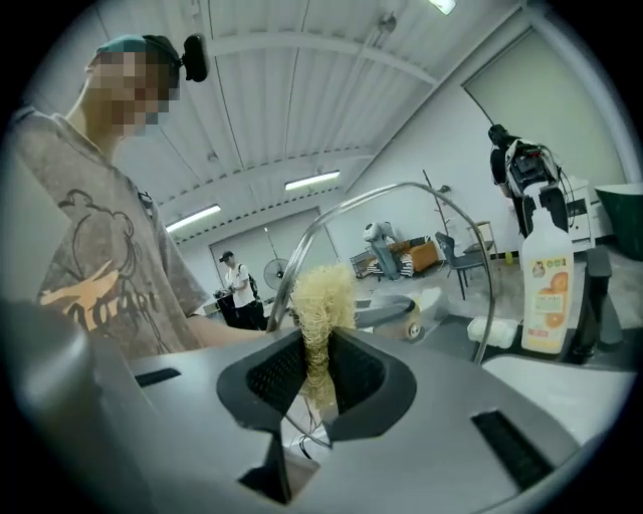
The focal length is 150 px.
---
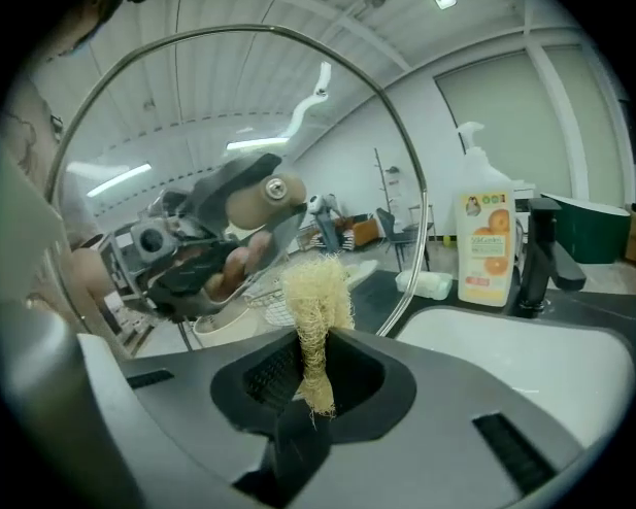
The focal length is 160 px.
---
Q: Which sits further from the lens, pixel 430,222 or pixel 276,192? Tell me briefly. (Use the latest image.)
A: Looks like pixel 430,222.
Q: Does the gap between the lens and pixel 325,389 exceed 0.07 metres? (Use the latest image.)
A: Yep.
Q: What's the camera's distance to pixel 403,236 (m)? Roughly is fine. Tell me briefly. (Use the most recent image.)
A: Approximately 1.8 metres.
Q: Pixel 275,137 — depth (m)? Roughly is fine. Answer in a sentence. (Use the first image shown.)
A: I'd say 1.9 metres.
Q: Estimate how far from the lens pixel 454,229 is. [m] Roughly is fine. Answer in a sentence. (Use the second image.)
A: Pixel 454,229 sits about 2.0 metres away.
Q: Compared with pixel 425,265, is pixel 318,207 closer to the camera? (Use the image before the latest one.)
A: Nope.
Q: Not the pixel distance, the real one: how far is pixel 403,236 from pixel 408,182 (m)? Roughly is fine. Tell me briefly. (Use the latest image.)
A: 1.1 metres
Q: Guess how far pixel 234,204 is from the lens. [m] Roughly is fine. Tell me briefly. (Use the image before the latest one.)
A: Looks like 3.2 metres.
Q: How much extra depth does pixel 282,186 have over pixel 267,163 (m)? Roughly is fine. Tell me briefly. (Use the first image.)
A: By about 1.0 metres.
